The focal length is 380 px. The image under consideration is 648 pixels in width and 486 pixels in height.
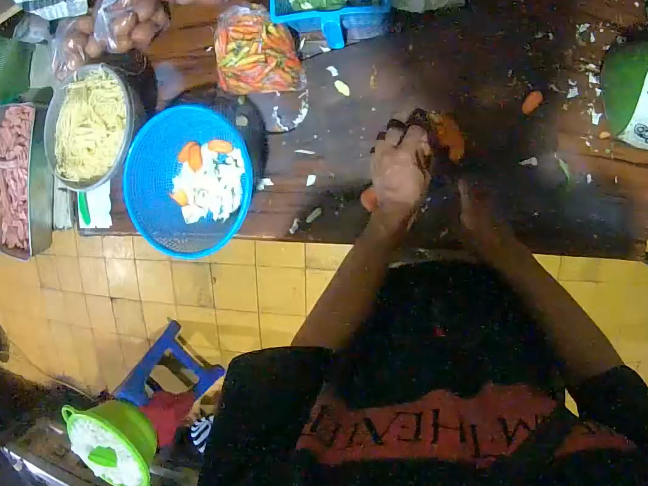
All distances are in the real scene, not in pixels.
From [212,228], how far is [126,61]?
0.380 meters

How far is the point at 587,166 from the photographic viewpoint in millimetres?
531

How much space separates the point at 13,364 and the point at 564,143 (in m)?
3.012

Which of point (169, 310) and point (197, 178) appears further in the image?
point (169, 310)

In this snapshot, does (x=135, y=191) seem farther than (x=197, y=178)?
No

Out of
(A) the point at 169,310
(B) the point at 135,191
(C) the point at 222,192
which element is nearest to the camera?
(B) the point at 135,191

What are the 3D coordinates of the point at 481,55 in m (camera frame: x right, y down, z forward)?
(0.249, -0.309, 0.522)

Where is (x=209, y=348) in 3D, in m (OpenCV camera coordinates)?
(-0.501, 0.454, 1.551)

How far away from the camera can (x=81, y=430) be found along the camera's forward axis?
96.2 cm

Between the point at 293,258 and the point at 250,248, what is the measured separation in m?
0.184

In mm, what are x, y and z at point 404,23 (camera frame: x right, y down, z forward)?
(124, -355, 525)

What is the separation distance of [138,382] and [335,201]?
1.162 m

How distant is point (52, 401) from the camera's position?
4.382 ft

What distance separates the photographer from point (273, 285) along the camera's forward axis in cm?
147.1

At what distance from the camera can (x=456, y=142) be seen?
0.553 meters

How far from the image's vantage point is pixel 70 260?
1.619 meters

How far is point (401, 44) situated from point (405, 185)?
0.247m

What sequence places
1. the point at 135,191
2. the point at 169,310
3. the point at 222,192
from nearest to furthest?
the point at 135,191 → the point at 222,192 → the point at 169,310

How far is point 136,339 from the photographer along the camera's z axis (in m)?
1.610

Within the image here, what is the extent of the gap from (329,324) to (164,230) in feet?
1.209

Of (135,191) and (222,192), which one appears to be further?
(222,192)

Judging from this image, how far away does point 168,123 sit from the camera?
0.555m

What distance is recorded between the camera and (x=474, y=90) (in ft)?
1.746
